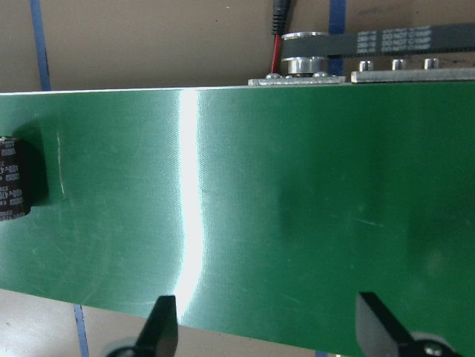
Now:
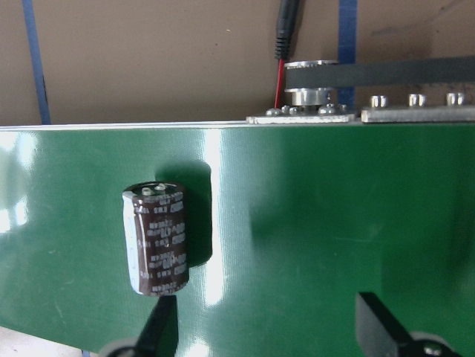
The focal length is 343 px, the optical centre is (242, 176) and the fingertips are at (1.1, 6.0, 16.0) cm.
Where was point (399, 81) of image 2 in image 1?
[384, 49]
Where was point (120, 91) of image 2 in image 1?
[122, 63]
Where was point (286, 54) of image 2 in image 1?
[282, 30]
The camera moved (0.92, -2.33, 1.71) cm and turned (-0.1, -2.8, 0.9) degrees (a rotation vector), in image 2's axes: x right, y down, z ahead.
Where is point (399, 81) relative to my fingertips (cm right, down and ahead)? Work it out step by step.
Match in image 1: (384, 49)
Lens distortion: small
With the camera's turn undone = (384, 49) rotated by (0.1, 2.8, -0.9) degrees = (402, 43)
Parallax in y = 43 - 81 = -38 px
Pixels from centre = 43 - 176 = -133 px
Depth = (focal length * move down - pixels from centre * move ahead) / parallax = (343 * (-2.33) - (-133) * 1.71) / (-38) = (-799.19 - (-227.43)) / (-38) = -571.76 / (-38) = 15.0 cm
Right of the camera = (x - centre x) * depth / focal length = (399 - 242) * 15.0 / 343 = 6.9 cm
Down from the camera = (y - centre y) * depth / focal length = (81 - 176) * 15.0 / 343 = -4.2 cm
Offset = (right, down, depth) - fingertips = (6.9, -4.2, 15.0) - (1.1, 6.0, 16.0) = (5.8, -10.2, -1.0) cm
Between the fingers? no
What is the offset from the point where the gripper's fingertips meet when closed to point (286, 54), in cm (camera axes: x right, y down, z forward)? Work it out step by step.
Match in image 1: (282, 30)
Lens distortion: small
With the camera's turn undone = (282, 30) rotated by (0.1, 2.8, -0.9) degrees = (297, 28)
Parallax in y = 28 - 54 = -26 px
Pixels from centre = 28 - 176 = -148 px
Depth = (focal length * move down - pixels from centre * move ahead) / parallax = (343 * (-2.33) - (-148) * 1.71) / (-26) = (-799.19 - (-253.08)) / (-26) = -546.11 / (-26) = 21.0 cm
Right of the camera = (x - centre x) * depth / focal length = (286 - 242) * 21.0 / 343 = 2.7 cm
Down from the camera = (y - centre y) * depth / focal length = (54 - 176) * 21.0 / 343 = -7.5 cm
Offset = (right, down, depth) - fingertips = (2.7, -7.5, 21.0) - (1.1, 6.0, 16.0) = (1.6, -13.5, 5.0) cm
Between the fingers? no
